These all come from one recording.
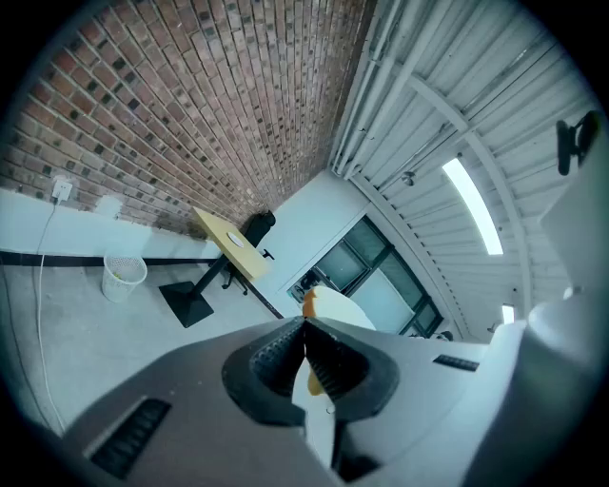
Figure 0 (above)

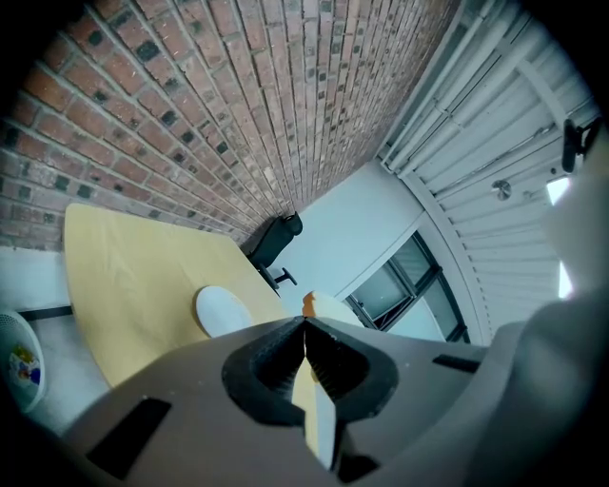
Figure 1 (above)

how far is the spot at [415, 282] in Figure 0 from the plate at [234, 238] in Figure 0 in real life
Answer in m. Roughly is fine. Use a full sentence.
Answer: The Euclidean distance from the plate at [234, 238] in Figure 0 to the spot at [415, 282] in Figure 0 measures 3.7 metres.
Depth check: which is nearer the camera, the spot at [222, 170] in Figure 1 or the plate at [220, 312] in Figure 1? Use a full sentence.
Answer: Between the spot at [222, 170] in Figure 1 and the plate at [220, 312] in Figure 1, the one closer to the camera is the plate at [220, 312] in Figure 1.
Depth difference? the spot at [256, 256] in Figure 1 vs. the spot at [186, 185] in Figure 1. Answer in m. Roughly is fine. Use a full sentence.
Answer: The offset in depth of the spot at [256, 256] in Figure 1 relative to the spot at [186, 185] in Figure 1 is 0.8 metres.
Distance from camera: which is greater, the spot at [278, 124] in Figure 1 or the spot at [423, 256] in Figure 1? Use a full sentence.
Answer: Of the spot at [278, 124] in Figure 1 and the spot at [423, 256] in Figure 1, the camera is farther from the spot at [423, 256] in Figure 1.
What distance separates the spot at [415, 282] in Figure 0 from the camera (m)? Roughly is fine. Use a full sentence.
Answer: The spot at [415, 282] in Figure 0 lies at roughly 2.8 metres from the camera.
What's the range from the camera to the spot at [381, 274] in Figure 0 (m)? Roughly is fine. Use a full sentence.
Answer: Relative to the camera, the spot at [381, 274] in Figure 0 sits at a depth of 2.7 metres.
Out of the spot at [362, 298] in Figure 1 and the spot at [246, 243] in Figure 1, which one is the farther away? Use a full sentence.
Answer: Of the spot at [362, 298] in Figure 1 and the spot at [246, 243] in Figure 1, the one sitting further away is the spot at [362, 298] in Figure 1.
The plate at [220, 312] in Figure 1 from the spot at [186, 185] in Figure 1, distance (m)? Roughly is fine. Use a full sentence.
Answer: The 3D distance between the plate at [220, 312] in Figure 1 and the spot at [186, 185] in Figure 1 comes to 0.5 metres.
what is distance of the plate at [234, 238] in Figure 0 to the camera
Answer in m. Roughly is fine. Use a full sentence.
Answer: The distance between the camera and the plate at [234, 238] in Figure 0 comes out to 1.0 metres.
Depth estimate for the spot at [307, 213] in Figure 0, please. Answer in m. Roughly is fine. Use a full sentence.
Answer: Measured from the camera, the spot at [307, 213] in Figure 0 is 2.5 metres away.
